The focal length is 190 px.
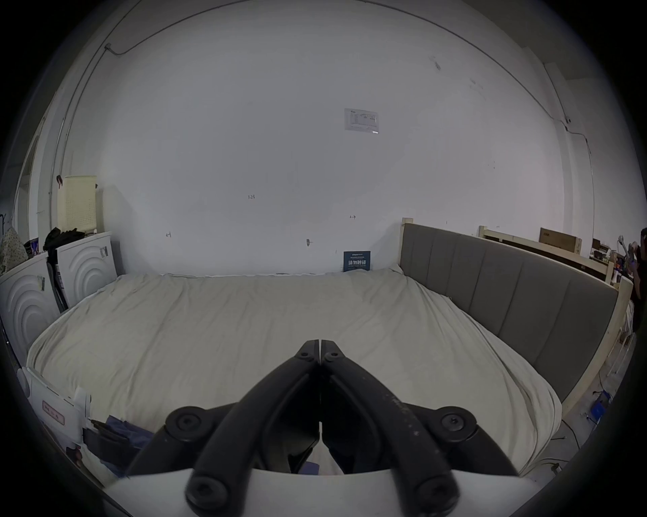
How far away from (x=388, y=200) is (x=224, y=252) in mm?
1099

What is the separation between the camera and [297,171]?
1042 millimetres

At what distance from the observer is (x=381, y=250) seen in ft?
4.010

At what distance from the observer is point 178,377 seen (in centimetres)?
32.6

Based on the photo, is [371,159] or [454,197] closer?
[371,159]

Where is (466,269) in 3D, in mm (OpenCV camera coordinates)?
(525, 37, 577)

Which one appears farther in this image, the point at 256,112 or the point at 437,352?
the point at 256,112

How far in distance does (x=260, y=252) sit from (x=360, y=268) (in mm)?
648

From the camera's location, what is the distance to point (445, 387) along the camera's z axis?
0.318 meters

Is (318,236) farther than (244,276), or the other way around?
(318,236)

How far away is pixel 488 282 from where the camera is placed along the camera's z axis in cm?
46.4

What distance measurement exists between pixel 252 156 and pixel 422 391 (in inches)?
51.04

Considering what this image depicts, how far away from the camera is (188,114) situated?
0.826 metres

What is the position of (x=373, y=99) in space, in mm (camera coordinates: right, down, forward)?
(332, -1056, 951)

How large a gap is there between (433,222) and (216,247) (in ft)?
4.883

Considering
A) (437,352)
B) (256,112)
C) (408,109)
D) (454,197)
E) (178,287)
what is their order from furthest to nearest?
(454,197), (408,109), (256,112), (178,287), (437,352)

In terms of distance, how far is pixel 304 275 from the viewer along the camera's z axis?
1.097 meters

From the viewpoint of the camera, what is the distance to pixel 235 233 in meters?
1.091

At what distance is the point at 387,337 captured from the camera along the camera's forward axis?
20.70 inches

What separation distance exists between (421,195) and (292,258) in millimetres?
960

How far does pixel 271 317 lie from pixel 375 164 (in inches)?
41.04

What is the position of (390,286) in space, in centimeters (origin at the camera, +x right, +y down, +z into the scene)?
(32.2, 13.2, 88.4)

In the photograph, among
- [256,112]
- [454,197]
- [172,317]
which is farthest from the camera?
[454,197]
